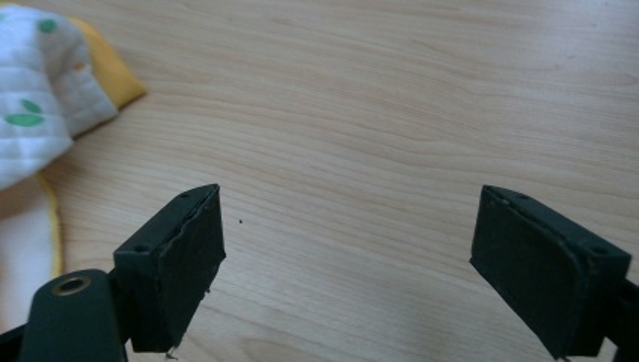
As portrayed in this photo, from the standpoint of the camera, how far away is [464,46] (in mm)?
234

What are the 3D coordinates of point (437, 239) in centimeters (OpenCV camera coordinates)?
(5.3, 2.6, 14.6)

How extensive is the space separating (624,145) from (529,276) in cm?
15.4

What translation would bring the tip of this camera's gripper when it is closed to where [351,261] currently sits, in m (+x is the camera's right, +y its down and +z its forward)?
(0.005, 0.029, 0.030)

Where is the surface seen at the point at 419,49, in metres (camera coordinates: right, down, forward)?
(0.072, -0.095, 0.234)

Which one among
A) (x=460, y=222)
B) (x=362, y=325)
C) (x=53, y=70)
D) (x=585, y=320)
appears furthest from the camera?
(x=53, y=70)

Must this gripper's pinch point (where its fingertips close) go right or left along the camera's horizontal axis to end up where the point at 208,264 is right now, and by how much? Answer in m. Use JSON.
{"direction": "left", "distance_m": 0.038}

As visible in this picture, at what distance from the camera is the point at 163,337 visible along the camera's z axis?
0.07 metres

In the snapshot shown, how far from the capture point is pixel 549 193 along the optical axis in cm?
15.7

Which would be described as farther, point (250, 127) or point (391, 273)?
point (250, 127)

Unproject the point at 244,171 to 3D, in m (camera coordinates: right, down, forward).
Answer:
(-0.040, -0.005, 0.176)

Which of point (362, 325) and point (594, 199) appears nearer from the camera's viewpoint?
point (362, 325)

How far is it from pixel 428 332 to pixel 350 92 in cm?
14.4

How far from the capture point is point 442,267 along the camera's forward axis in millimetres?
138

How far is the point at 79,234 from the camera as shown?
0.16 meters

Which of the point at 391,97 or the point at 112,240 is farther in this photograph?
the point at 391,97

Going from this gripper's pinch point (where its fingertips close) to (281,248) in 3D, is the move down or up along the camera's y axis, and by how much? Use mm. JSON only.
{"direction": "down", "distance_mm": 24}

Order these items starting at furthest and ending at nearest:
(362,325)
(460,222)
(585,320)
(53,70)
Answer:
1. (53,70)
2. (460,222)
3. (362,325)
4. (585,320)

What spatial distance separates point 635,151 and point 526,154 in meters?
0.05

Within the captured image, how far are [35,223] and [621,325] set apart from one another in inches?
8.68

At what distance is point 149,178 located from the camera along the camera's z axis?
17.6 cm

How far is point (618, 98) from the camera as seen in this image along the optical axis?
193 mm

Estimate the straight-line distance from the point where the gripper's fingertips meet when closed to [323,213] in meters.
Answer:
0.05

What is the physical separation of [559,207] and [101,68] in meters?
0.26

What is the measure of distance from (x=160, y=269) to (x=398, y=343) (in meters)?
0.10

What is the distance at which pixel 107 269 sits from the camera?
0.14 meters

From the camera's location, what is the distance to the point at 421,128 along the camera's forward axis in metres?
0.19
